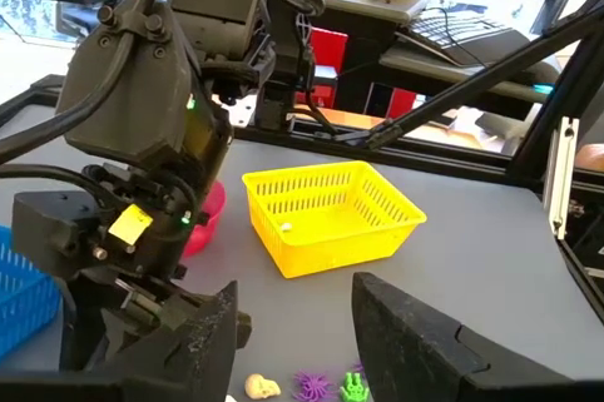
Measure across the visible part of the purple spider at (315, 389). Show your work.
Actual size ≈ 2.7 cm
Edges: (299, 387), (334, 392)
Size in the image = √((334 - 299)² + (392 - 387)²) = 35 px
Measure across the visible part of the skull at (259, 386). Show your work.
Actual size ≈ 2.4 cm
Edges: (244, 386), (278, 386)
Size in the image = 278 - 244 = 34 px
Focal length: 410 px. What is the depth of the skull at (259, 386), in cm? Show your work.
Depth = focal length × actual size / size in the image = 410 × 2.4 / 34 = 28.9 cm
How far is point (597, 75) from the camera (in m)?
0.468
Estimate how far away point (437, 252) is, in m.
0.432
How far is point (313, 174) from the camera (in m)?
0.442
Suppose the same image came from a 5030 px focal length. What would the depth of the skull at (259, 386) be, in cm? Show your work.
Depth = focal length × actual size / size in the image = 5030 × 2.4 / 34 = 355.1 cm
